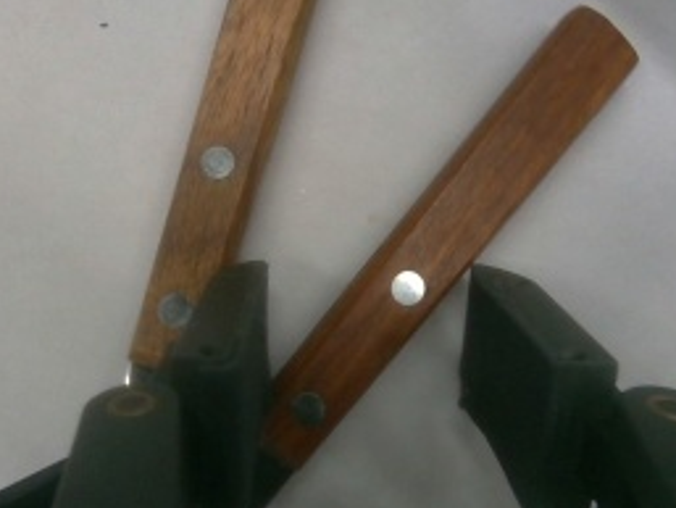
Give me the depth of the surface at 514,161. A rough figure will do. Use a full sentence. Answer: The surface at 514,161 sits 10 centimeters from the camera.
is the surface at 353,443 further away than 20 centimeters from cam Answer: no
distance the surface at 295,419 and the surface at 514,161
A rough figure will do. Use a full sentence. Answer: Taking depth into account, the surface at 295,419 and the surface at 514,161 are 6 centimeters apart.
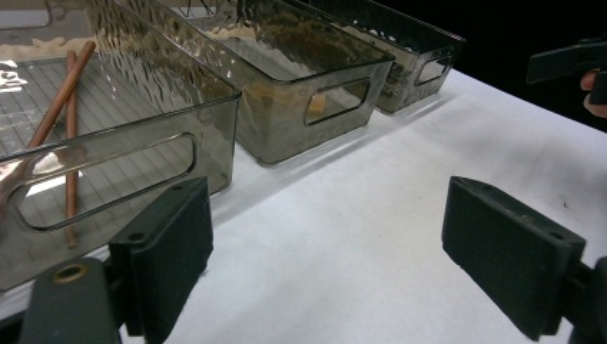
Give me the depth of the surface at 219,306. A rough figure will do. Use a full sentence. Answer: The surface at 219,306 sits 16 centimeters from the camera.
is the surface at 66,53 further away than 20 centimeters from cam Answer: yes
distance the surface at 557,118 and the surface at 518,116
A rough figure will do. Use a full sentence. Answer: Taking depth into account, the surface at 557,118 and the surface at 518,116 are 9 centimeters apart.
